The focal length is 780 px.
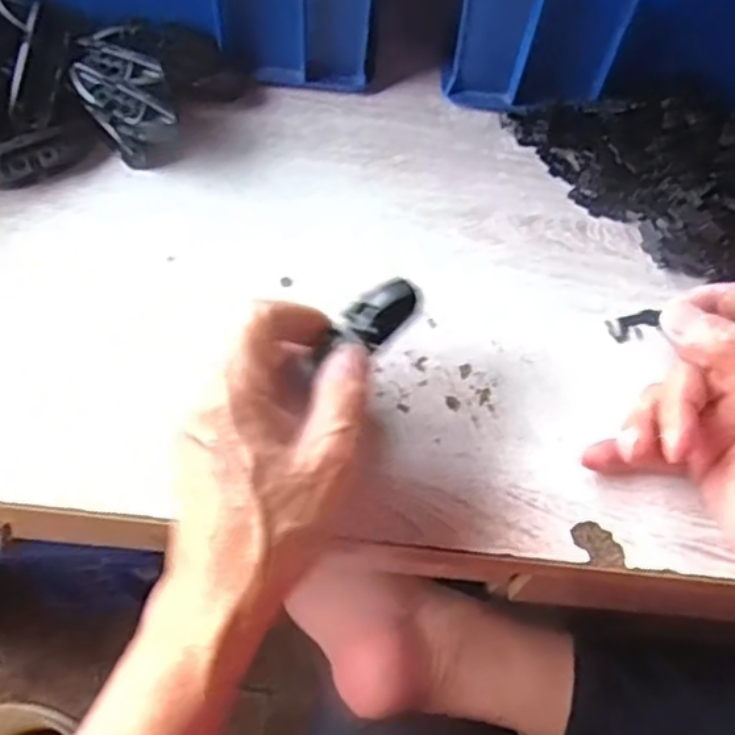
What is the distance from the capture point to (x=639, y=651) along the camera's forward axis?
516mm

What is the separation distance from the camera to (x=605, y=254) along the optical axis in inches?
17.74

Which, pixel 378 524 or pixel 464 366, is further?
pixel 464 366

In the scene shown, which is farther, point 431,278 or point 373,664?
point 373,664

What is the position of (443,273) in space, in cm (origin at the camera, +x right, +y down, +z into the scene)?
(4.2, -5.3, 43.6)

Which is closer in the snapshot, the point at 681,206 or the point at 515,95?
the point at 681,206

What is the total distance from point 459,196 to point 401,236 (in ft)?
0.151

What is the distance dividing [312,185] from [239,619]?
0.267m

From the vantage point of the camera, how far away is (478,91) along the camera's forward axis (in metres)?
0.484

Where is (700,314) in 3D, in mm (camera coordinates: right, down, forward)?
(138, -22, 323)

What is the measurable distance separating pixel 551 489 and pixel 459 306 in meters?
0.111

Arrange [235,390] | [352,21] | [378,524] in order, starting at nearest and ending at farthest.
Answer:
[235,390] → [378,524] → [352,21]

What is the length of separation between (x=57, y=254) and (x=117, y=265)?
3.4 centimetres

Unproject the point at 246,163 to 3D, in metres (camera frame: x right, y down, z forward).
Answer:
(-0.072, -0.122, 0.467)

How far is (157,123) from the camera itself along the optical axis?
42.9 centimetres

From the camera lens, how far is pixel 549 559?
36.6 cm

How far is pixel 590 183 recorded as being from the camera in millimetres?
462

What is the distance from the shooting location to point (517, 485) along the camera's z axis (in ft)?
1.255

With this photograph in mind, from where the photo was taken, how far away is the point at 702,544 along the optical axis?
0.373 m

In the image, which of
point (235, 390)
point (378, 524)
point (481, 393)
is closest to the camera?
point (235, 390)

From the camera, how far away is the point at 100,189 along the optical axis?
452mm

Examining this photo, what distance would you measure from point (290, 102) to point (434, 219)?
0.415 feet

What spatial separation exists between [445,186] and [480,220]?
0.101 ft
